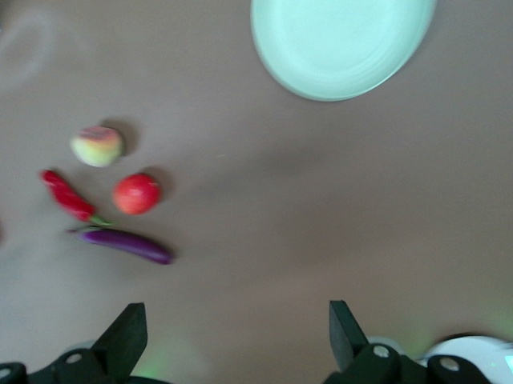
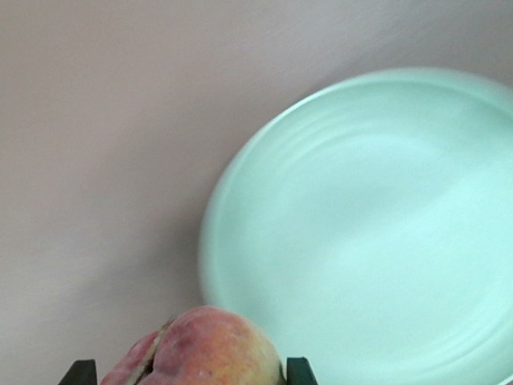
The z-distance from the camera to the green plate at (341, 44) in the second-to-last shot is 43.1 centimetres.
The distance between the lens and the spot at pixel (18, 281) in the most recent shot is 31.9 centimetres.
